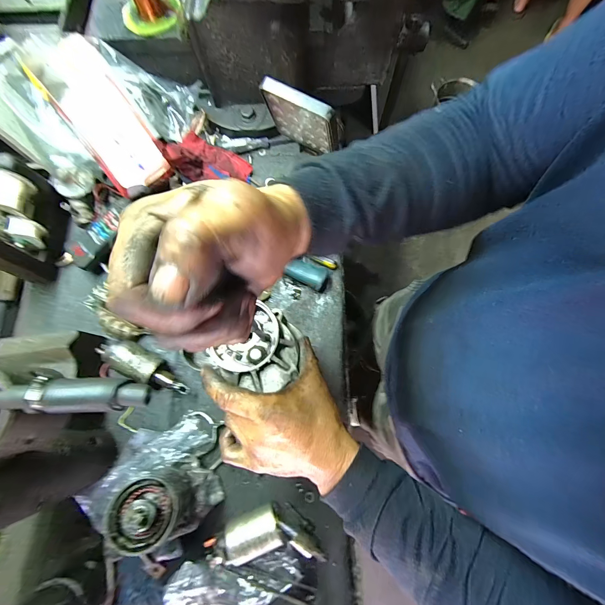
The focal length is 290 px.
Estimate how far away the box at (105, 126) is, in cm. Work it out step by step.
Endpoints: (25, 43), (145, 192)
Actual span ≈ 30.7 cm
Span in pixels = √((145 − 25)² + (192 − 43)²) = 191 px
Depth = focal length × actual span / span in pixels = 290 × 30.7 / 191 = 46.6 cm
